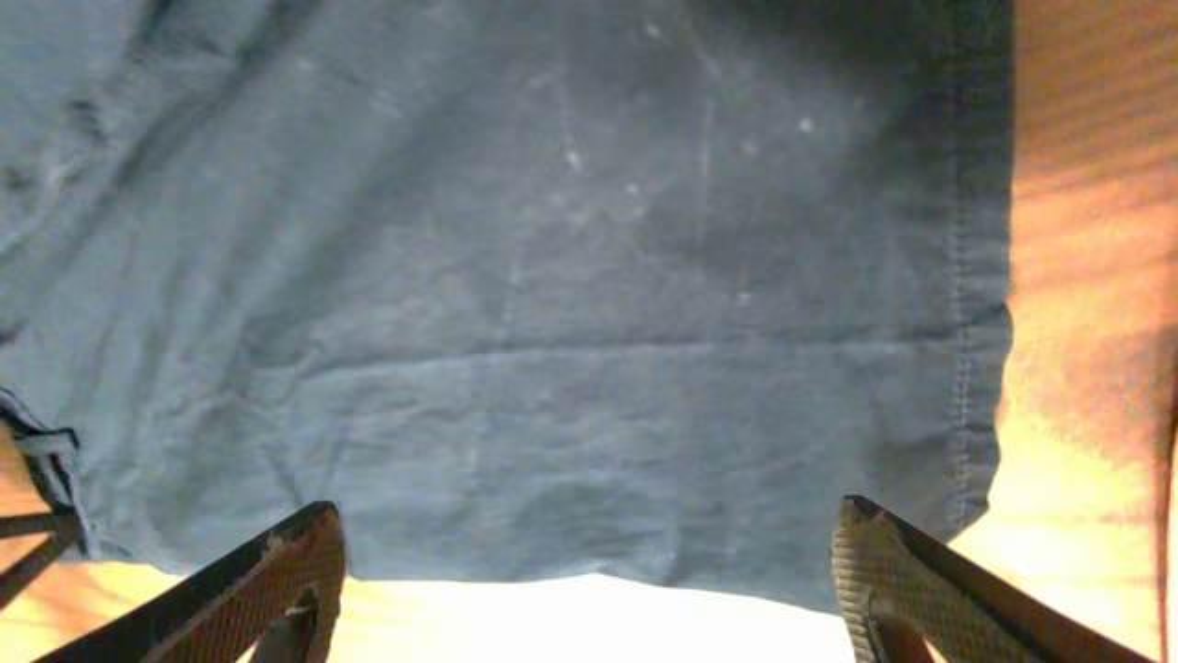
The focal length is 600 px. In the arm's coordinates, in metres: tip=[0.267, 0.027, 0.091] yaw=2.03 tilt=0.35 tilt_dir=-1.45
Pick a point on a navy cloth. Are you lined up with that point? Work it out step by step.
Navy cloth: at (518, 273)
Spot straight below the gripper: (693, 344)
Error right in the image ≈ -0.061 m
Error up in the image ≈ 0.019 m
Image right, in the arm's axes = (cos(yaw), sin(yaw)) = (cos(2.03), sin(2.03)) = (-0.443, 0.896)
Image up, in the arm's axes = (-sin(yaw), cos(yaw)) = (-0.896, -0.443)
Move = error right * image right + error up * image up = -0.061 * (-0.443, 0.896) + 0.019 * (-0.896, -0.443) = (0.010, -0.063) m
Target = tip + move = (0.267, 0.027) + (0.010, -0.063) = (0.277, -0.036) m
Distance to move = sqrt(0.010^2 + (-0.063)^2) = 0.064 m
Lined up (within 0.02 m)? 0.064 >= 0.02, so no
